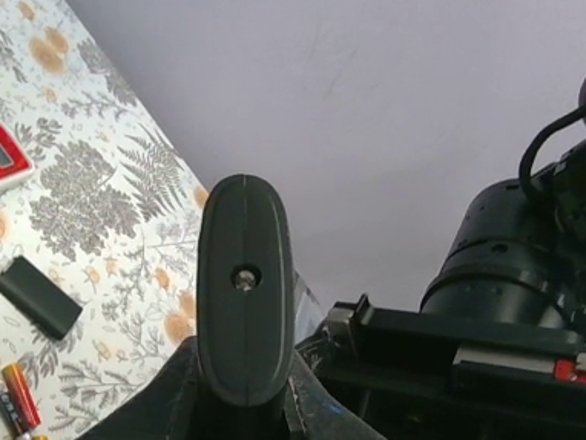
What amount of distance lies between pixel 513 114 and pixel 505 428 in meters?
0.591

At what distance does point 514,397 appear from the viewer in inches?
7.12

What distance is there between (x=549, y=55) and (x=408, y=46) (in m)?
0.149

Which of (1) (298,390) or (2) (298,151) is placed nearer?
(1) (298,390)

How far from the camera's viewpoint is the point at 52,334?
0.416 m

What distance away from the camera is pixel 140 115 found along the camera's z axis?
2.306ft

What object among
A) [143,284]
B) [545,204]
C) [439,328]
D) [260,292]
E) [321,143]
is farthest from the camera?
[321,143]

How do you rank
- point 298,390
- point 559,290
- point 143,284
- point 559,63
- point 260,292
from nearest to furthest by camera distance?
point 260,292, point 298,390, point 559,290, point 143,284, point 559,63

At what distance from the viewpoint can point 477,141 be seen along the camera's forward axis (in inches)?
28.73

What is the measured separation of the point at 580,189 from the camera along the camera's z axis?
0.750ft

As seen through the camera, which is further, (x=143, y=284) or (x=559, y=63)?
(x=559, y=63)

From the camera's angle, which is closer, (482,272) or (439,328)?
(439,328)

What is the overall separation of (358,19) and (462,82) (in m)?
0.136

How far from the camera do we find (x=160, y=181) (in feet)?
2.179

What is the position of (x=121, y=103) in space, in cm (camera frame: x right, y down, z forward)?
(-19.3, -13.1, 68.1)

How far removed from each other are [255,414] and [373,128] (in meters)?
0.682

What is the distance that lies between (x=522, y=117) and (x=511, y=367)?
58.6cm

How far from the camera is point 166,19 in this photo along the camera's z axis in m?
0.730

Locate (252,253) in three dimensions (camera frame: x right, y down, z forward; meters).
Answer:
(-0.006, 0.005, 0.089)

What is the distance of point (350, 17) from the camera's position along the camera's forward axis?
0.700 meters

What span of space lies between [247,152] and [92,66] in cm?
21.4

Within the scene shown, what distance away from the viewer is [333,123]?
0.748 meters

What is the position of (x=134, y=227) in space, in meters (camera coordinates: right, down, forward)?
(-0.154, 0.008, 0.578)
